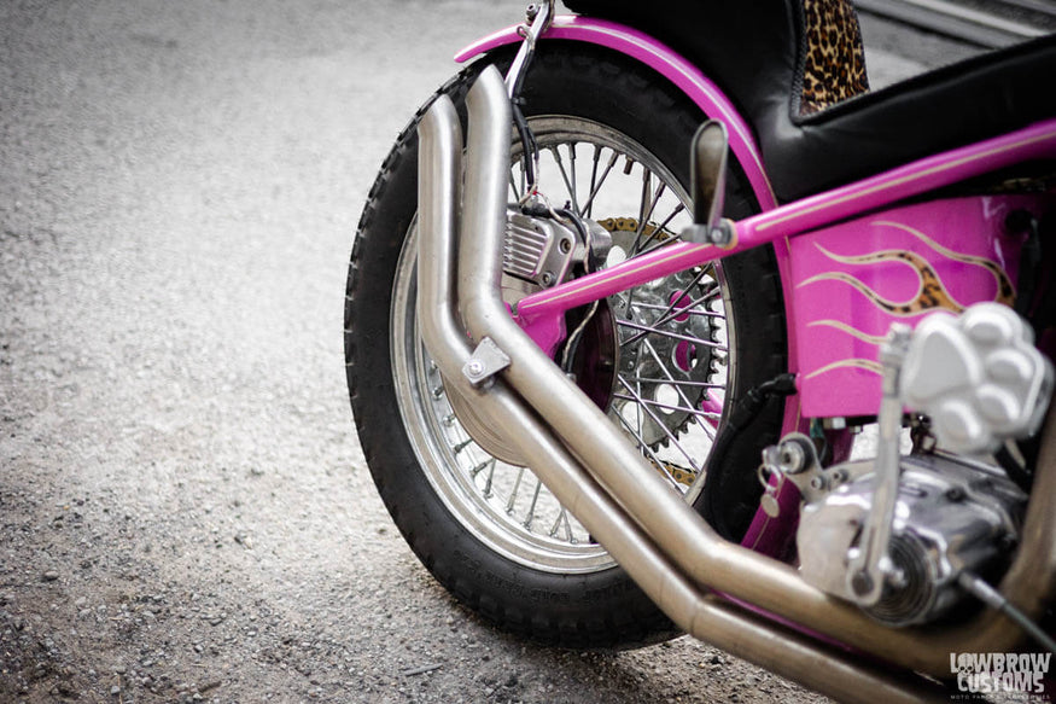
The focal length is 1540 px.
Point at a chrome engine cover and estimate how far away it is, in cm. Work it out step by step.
Position in the image: (922, 531)
Endpoints: (799, 546), (1021, 517)
Span in pixels = √((1021 - 799)² + (546 - 517)²) = 224 px
True span ≈ 18.4 cm
Depth = focal length × true span / span in pixels = 1540 × 18.4 / 224 = 126.5 cm
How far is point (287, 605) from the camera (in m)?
1.802
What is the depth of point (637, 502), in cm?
140.9
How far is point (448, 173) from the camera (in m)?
1.615
